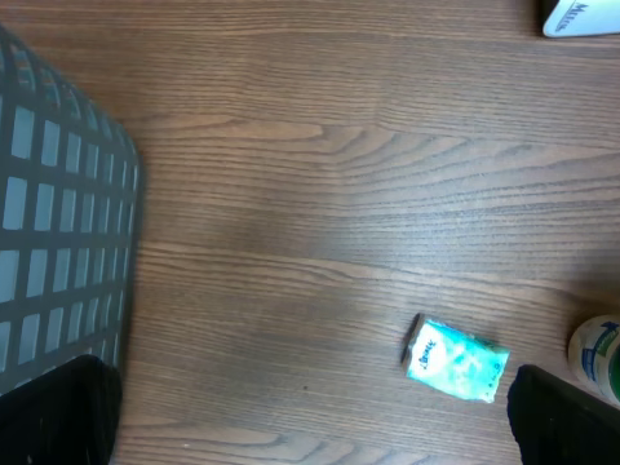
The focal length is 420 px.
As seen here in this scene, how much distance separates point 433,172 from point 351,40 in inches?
5.65

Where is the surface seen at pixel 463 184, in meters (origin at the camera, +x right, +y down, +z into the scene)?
(0.137, -0.043, 0.374)

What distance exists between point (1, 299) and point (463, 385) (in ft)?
1.06

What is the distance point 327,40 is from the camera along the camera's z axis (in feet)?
1.28

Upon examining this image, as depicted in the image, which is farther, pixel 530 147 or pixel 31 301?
pixel 530 147

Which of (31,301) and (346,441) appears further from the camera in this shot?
(346,441)

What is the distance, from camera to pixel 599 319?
0.35 metres

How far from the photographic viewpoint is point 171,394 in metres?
0.39

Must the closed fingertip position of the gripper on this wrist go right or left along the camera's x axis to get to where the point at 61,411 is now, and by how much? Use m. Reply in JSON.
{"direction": "left", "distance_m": 0.047}

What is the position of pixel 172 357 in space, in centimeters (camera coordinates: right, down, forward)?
(-12.8, 11.6, 39.1)

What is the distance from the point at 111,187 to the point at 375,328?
0.25 metres

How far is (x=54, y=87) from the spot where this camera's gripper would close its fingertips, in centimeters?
23.7

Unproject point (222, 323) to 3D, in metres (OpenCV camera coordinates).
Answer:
(-0.081, 0.084, 0.388)

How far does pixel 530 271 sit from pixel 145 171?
1.190 feet

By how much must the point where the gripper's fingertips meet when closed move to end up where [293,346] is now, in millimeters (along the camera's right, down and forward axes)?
(-14, 70, 286)

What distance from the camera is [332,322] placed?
14.94 inches

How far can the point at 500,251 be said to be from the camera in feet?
1.21

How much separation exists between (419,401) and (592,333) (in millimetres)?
153

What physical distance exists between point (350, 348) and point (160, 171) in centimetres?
24.2

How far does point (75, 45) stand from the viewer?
1.347 ft

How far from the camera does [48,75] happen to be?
0.24m

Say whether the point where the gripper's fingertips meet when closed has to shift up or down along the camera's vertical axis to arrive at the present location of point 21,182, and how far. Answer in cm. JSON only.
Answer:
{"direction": "up", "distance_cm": 5.9}

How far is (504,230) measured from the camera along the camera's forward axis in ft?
1.21

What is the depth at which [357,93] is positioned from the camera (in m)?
0.39
